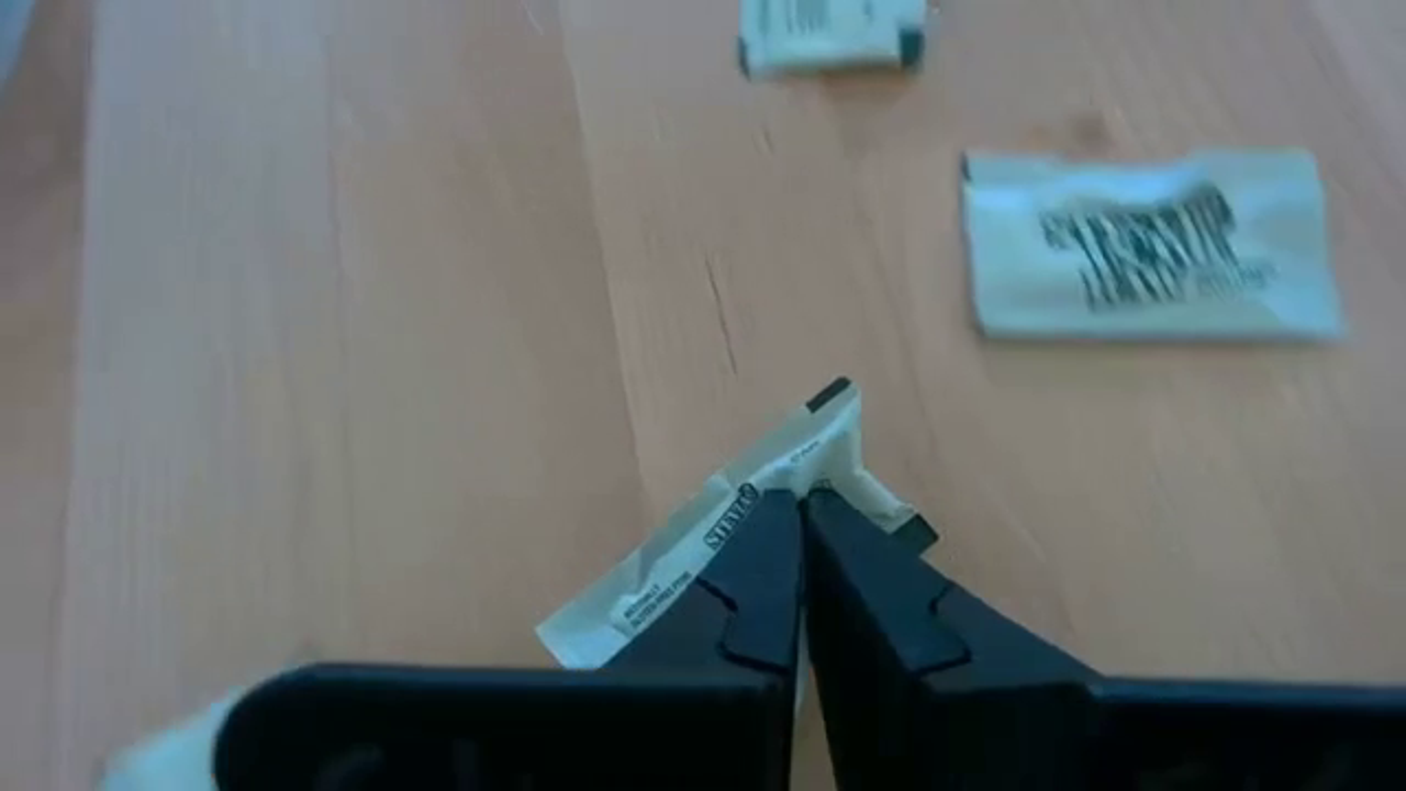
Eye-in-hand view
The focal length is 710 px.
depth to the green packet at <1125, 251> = 0.103 meters
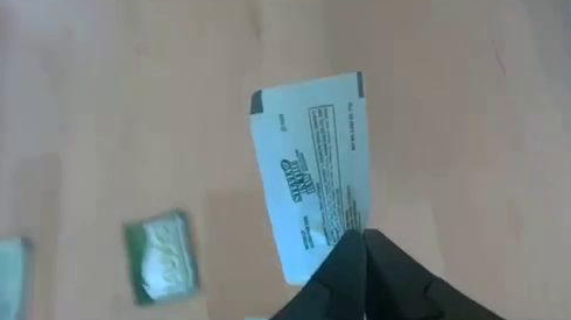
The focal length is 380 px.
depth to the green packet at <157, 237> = 0.234 meters
